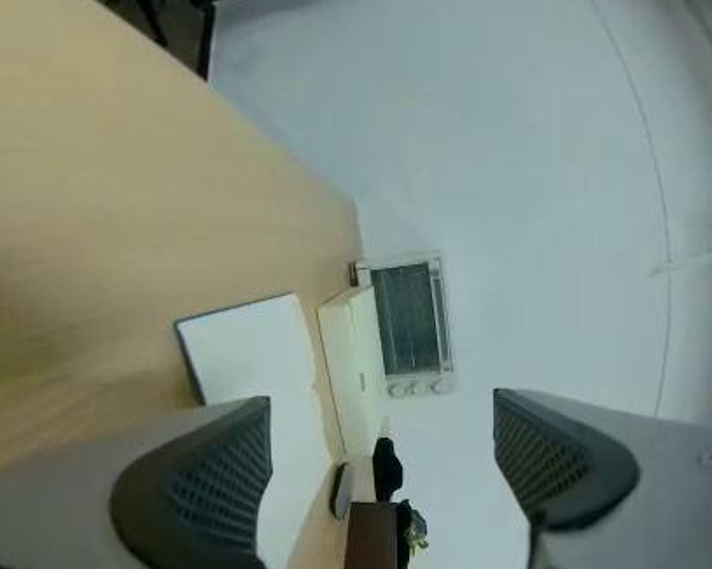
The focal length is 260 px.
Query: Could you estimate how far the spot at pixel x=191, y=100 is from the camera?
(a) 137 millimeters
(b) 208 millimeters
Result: b
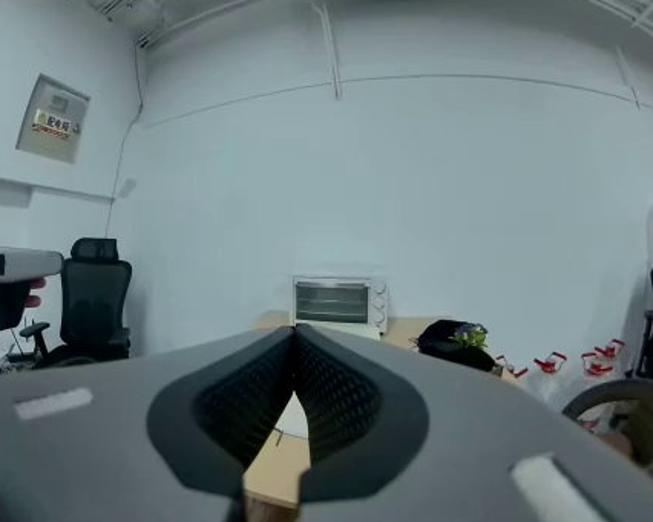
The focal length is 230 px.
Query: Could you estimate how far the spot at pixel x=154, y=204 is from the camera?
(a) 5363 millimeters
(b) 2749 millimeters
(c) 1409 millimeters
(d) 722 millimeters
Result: c
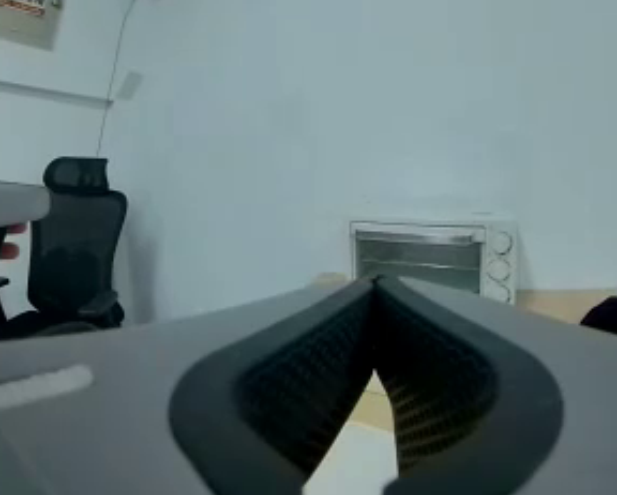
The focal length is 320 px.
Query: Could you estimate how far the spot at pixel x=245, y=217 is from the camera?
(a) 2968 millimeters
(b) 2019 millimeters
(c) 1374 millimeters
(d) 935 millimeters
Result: c
